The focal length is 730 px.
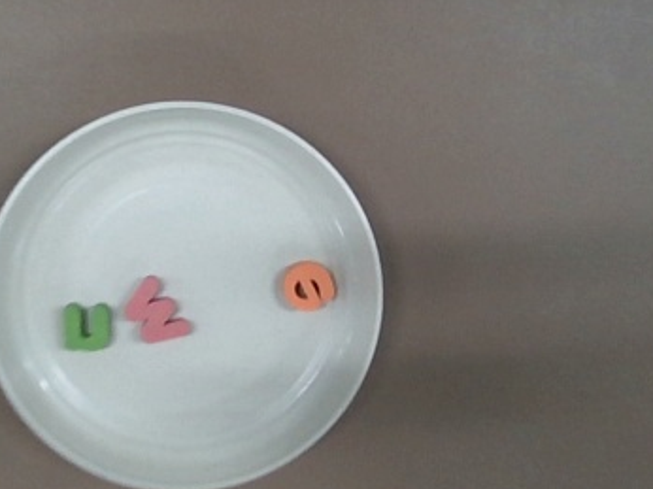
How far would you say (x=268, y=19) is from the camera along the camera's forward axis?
37.0 centimetres

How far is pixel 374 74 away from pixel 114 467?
0.248m

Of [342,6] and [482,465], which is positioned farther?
[482,465]

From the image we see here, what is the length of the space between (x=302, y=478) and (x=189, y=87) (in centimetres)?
22.3

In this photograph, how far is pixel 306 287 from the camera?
386 mm

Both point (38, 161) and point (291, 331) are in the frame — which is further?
point (291, 331)

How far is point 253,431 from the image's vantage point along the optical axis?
39.0 cm

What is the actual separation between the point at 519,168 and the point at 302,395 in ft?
0.550

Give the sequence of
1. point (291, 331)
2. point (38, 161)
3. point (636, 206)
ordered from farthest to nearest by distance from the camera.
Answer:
point (636, 206), point (291, 331), point (38, 161)

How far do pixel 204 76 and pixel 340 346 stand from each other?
158mm

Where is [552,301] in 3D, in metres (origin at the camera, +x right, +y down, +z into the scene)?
(0.123, 0.031, 0.421)

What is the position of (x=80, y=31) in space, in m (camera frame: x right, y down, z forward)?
(-0.123, -0.107, 0.352)

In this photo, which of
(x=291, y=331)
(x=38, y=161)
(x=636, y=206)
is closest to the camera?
(x=38, y=161)

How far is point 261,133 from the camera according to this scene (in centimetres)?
37.0

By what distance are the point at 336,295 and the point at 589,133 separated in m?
0.161

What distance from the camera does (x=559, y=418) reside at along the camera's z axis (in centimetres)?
43.3

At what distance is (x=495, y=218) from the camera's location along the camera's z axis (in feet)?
1.339

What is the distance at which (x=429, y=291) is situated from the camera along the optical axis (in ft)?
1.338

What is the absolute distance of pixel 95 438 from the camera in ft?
1.239

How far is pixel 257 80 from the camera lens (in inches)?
14.71

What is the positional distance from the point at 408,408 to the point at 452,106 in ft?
0.545

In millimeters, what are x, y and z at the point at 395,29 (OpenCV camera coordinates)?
(34, -110, 383)

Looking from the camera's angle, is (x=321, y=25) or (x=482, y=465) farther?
(x=482, y=465)
